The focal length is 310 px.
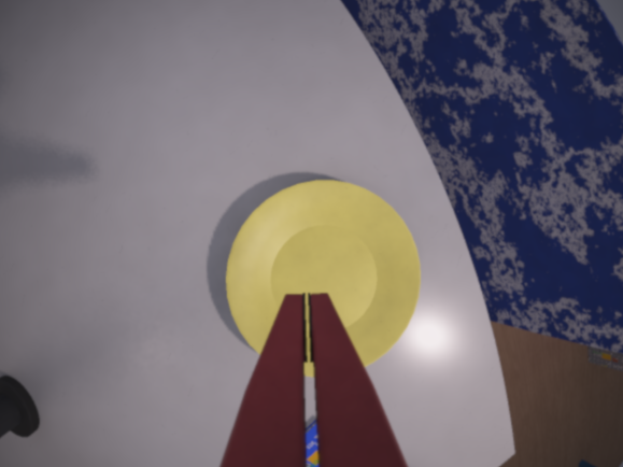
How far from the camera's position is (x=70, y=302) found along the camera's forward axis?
10.47 inches

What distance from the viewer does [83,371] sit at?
262mm

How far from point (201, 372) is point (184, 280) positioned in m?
0.10

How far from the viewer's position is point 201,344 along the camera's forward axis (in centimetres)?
29.0

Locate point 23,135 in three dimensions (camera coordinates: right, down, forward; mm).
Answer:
(-380, -129, 261)

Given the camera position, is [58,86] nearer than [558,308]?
Yes

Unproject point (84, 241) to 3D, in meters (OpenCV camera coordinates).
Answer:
(-0.250, 0.009, 0.274)

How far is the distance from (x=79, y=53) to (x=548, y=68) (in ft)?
2.43

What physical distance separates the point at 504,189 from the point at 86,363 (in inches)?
32.96

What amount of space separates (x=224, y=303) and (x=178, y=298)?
0.161ft

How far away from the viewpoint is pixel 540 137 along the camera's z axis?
461 millimetres

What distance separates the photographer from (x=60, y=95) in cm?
27.3

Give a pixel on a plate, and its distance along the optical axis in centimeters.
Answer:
(326, 257), 31.2 centimeters

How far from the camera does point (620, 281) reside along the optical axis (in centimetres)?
36.7

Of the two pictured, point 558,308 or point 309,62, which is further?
point 558,308

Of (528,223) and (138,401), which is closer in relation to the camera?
(138,401)

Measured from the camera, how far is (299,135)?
31.9cm

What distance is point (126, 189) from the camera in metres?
0.29
